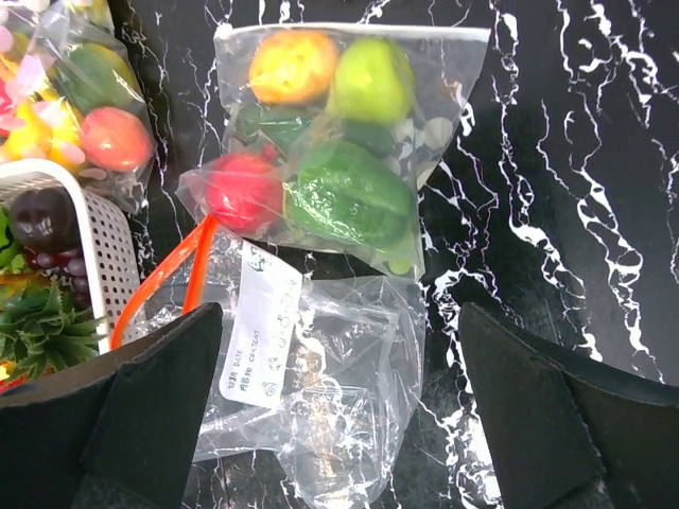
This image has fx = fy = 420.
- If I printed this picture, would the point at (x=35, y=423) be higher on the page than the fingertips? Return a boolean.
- false
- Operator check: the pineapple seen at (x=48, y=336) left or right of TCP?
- left
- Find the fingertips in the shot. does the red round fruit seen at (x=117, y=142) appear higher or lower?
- higher
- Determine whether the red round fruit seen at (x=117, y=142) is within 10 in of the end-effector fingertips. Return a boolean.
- false
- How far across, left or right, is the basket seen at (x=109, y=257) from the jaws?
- 9.0 in to the left
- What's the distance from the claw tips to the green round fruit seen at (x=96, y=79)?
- 16.1 in
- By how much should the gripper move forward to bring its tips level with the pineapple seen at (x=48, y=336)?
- 4.4 in
